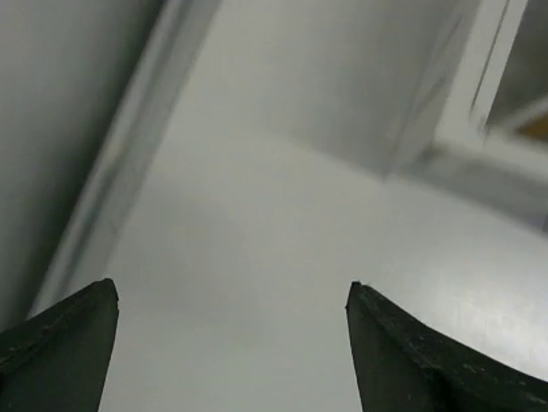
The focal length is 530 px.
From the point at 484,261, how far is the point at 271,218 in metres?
0.129

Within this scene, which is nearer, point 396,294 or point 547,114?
point 547,114

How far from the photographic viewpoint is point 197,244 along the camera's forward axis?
12.93 inches

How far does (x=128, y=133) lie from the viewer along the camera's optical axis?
0.344 meters

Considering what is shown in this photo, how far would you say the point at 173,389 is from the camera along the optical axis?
0.324 m

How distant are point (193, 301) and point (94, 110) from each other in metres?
0.156

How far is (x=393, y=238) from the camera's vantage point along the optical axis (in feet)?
1.047

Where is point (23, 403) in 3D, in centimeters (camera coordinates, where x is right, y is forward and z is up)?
(-4.4, 8.8, -3.4)

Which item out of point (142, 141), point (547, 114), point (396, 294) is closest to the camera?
point (547, 114)

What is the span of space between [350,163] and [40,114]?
0.721ft

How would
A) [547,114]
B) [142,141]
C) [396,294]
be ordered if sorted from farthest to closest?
[142,141], [396,294], [547,114]

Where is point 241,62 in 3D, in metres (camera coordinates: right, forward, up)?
(-0.021, 0.333, 0.090)

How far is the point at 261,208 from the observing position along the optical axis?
0.327 meters

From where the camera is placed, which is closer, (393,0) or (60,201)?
(393,0)

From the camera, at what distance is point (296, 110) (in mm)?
329

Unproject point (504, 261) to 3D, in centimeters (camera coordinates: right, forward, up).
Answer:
(13.6, 31.3, -3.3)

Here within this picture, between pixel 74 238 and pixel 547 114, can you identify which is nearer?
pixel 547 114

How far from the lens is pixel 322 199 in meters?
0.324

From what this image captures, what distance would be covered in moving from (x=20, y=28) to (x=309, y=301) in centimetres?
24.7

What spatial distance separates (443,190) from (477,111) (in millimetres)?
132

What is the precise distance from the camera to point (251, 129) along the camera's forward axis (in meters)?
0.330

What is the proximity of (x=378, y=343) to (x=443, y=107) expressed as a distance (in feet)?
0.373

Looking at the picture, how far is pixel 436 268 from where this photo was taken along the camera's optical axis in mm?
316
